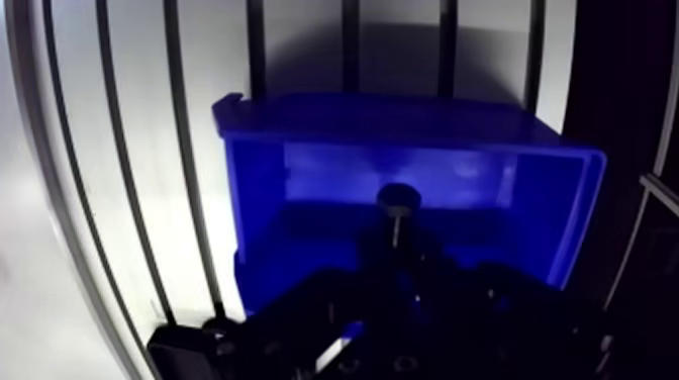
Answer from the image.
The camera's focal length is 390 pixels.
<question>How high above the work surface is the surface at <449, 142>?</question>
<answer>7.5 centimeters</answer>
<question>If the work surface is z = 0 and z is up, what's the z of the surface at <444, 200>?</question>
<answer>0.0 centimeters</answer>
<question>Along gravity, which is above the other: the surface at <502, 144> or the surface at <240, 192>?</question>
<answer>the surface at <502, 144></answer>
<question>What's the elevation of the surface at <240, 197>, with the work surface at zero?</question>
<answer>3.9 centimeters</answer>
